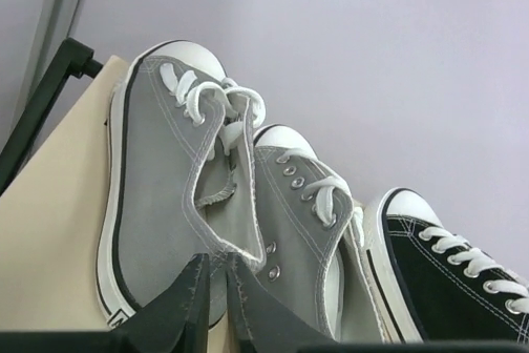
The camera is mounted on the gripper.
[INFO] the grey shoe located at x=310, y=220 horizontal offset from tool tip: 1.8 inches to the right
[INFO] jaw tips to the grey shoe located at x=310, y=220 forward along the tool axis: 1.9 inches
